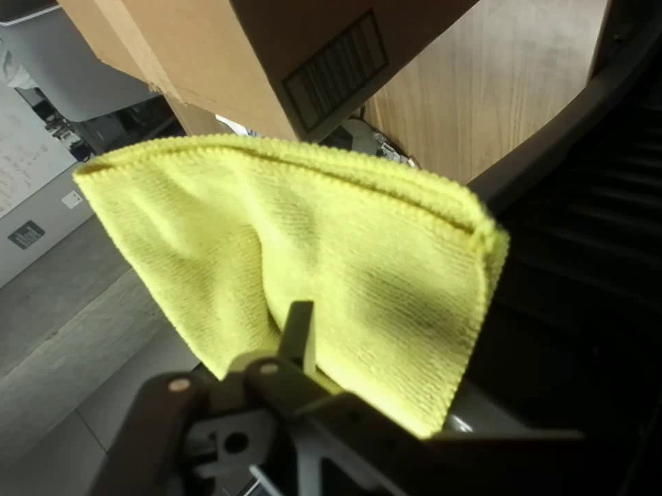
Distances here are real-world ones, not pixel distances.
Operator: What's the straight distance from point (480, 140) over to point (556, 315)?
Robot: Roughly 40.5 centimetres
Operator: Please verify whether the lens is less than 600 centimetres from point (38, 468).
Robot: Yes
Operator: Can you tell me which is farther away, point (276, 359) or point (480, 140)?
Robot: Point (480, 140)
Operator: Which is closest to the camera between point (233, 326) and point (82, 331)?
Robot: Point (233, 326)
